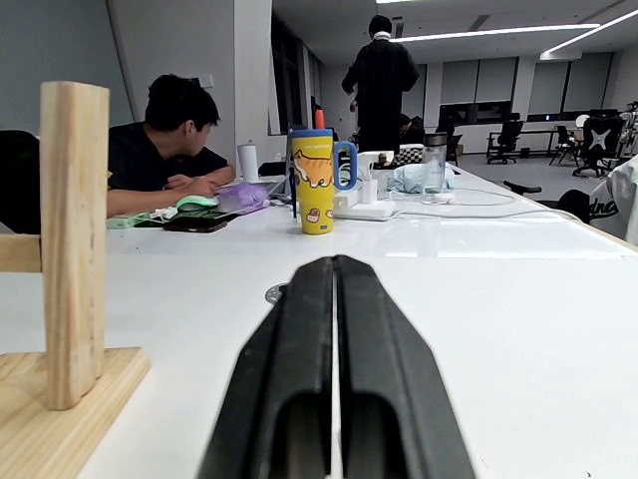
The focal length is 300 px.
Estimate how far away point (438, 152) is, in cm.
83.4
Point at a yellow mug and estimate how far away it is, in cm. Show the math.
Position in the image: (315, 152)
Endpoints: (323, 130), (323, 233)
Span in pixels = 233 − 130 = 103 px
True span ≈ 20.2 cm
Distance = focal length × true span / span in pixels = 300 × 20.2 / 103 = 58.8 cm
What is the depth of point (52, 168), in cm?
17.8
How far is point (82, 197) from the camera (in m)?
0.19
